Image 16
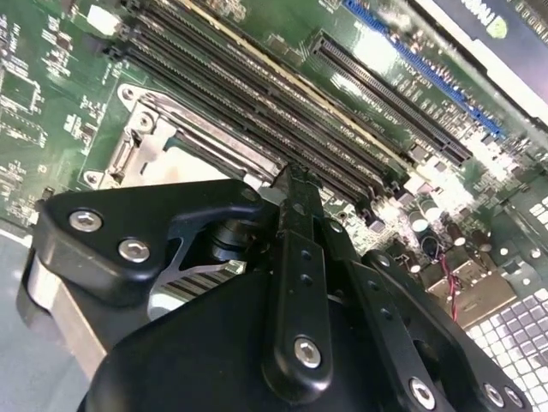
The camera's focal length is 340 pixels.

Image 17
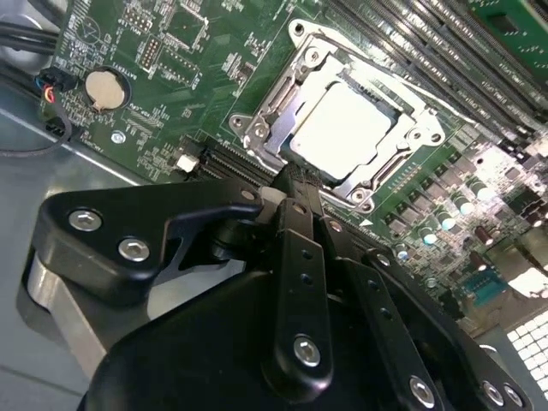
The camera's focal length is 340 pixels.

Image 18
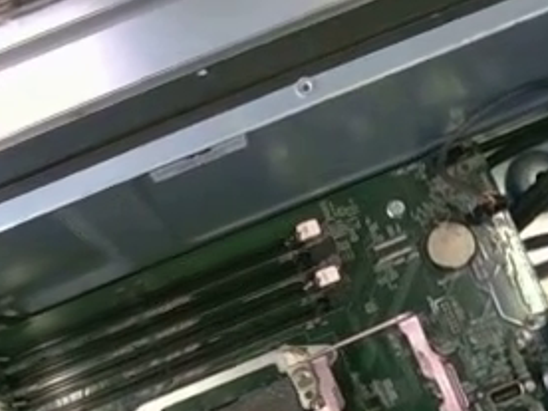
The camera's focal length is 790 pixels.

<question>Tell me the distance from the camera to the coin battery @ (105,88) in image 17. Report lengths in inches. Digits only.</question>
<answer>7</answer>
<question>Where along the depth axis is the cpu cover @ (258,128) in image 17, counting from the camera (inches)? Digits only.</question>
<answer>7</answer>
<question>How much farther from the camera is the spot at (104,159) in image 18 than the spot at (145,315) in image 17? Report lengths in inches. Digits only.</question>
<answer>5</answer>
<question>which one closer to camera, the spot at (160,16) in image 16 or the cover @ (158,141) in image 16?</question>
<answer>spot at (160,16) in image 16</answer>
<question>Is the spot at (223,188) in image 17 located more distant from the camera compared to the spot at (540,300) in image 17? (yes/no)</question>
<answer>no</answer>
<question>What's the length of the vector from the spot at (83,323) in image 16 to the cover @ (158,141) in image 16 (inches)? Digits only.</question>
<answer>5</answer>
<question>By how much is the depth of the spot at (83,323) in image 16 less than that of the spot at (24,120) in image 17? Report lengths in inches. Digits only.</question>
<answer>5</answer>
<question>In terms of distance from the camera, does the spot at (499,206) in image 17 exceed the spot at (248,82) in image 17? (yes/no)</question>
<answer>yes</answer>
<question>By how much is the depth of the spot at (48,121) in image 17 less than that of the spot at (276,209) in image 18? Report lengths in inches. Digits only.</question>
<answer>6</answer>
